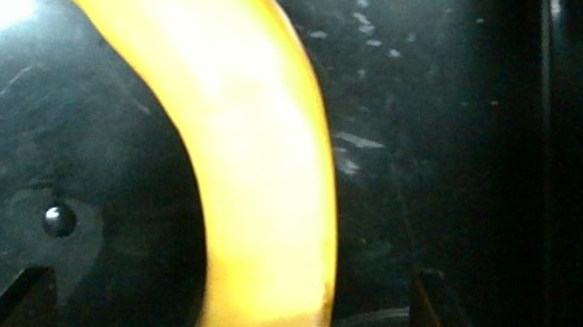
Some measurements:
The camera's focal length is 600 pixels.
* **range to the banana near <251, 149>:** 0.143 meters
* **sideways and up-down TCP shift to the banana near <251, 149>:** right by 0.006 meters and up by 0.047 meters
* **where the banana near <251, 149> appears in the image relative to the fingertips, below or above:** above
